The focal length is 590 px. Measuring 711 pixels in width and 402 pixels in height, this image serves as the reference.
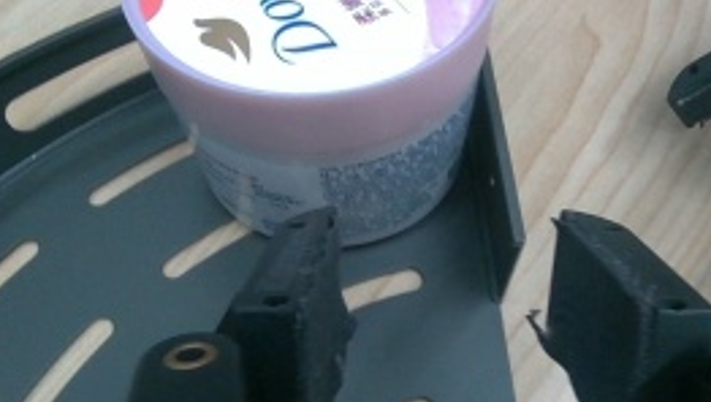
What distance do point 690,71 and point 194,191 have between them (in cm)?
17.1

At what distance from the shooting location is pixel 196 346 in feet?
0.243

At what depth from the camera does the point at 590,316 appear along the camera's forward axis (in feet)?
0.283

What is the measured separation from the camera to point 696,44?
9.29 inches

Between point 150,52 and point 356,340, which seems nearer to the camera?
point 150,52

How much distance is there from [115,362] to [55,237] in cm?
5.1

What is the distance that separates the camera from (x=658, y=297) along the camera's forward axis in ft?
0.238

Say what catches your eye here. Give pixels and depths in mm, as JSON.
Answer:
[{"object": "round pink-lidded Dove cream jar", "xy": [313, 63], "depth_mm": 136}]

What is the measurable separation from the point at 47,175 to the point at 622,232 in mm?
190

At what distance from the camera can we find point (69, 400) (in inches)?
6.62

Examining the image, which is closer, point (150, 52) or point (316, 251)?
point (316, 251)

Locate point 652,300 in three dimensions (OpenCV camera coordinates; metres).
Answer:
(0.038, 0.013, 0.072)

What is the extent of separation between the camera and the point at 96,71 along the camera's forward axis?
0.745 ft

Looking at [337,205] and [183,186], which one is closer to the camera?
[337,205]

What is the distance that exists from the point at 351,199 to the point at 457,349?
0.176 feet

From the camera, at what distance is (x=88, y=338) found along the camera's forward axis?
17.8 centimetres

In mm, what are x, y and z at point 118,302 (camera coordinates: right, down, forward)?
(-73, 32, 184)

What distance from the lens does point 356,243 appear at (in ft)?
0.612
